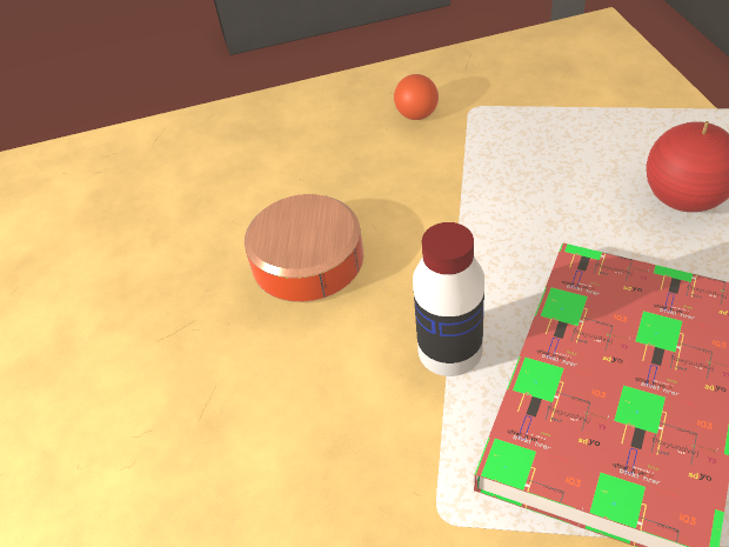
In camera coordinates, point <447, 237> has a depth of 17.2 inches.
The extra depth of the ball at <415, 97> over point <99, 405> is 5.7 inches.
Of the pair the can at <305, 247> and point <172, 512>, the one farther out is the can at <305, 247>.
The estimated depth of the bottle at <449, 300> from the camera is 17.5 inches.
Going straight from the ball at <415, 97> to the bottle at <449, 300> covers 10.7 inches.
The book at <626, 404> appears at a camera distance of 17.6 inches.
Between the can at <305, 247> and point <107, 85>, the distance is 77.6 inches.
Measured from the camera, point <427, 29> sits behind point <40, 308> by 69.8 inches.
